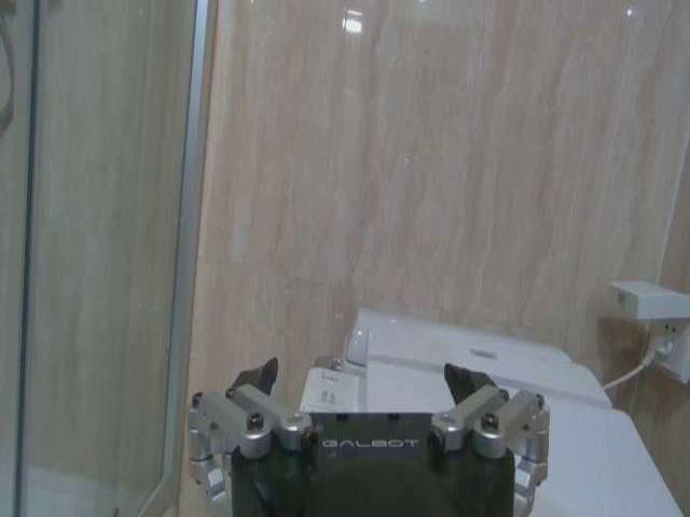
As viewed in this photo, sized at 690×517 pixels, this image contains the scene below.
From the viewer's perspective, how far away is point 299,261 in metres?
0.77

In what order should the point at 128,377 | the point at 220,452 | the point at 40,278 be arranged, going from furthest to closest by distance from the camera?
the point at 128,377 → the point at 40,278 → the point at 220,452

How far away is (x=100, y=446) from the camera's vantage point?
0.61 meters

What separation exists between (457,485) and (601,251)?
86.9cm

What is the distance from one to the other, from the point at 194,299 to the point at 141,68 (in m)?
0.36

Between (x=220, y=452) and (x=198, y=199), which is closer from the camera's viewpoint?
(x=220, y=452)

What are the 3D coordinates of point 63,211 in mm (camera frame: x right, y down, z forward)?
(-350, -49, 434)

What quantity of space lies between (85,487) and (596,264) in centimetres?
106.6

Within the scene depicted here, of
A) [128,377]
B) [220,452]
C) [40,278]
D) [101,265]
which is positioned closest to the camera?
[220,452]

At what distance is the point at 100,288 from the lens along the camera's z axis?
1.772 feet

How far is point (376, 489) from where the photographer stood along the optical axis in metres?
0.10

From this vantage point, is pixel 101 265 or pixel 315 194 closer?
pixel 101 265

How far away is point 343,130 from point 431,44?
237 mm

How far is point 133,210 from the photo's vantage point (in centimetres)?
59.3

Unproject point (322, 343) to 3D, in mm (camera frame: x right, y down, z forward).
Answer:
(-52, 134, 797)

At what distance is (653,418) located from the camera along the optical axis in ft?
2.42

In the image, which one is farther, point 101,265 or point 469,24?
point 469,24

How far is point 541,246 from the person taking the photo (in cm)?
79.4

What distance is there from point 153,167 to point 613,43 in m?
0.96

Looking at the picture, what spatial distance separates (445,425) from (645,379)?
90.0cm

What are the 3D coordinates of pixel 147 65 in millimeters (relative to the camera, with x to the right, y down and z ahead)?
(-323, -244, 570)

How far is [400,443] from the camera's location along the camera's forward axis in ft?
0.40

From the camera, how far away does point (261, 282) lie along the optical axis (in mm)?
768
